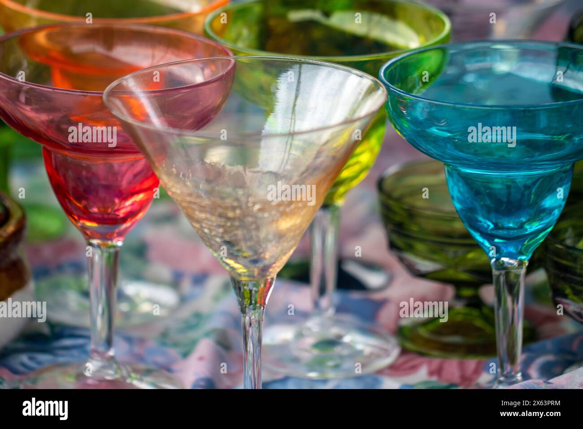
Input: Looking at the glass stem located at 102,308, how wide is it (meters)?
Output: about 0.011 m
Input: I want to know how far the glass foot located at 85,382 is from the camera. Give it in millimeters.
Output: about 605 mm
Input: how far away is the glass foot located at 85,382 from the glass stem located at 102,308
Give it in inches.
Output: about 1.3 in
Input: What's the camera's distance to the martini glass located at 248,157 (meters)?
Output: about 0.501 m
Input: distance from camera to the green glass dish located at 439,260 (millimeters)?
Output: about 638 mm
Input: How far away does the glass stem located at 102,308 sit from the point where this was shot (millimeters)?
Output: about 605 mm
